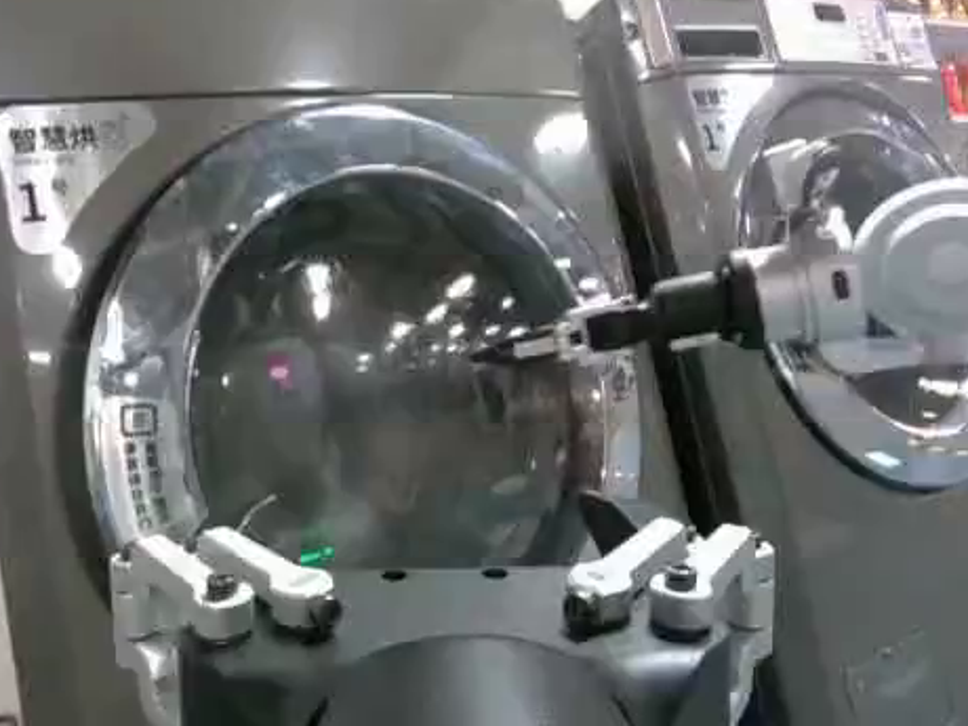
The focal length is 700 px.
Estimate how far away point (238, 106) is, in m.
0.609
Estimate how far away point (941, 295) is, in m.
0.383
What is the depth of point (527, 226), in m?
0.651
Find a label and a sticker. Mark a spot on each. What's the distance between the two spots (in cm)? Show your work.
Label: at (903, 22), depth ≈ 108.9 cm
Sticker: at (727, 95), depth ≈ 86.5 cm
Difference in the image plane ≈ 43.4 cm
Depth difference = 108.9 − 86.5 = 22.4 cm
Total distance = √(difference in the image plane² + depth difference²) = √(43.4² + 22.4²) = 48.8 cm
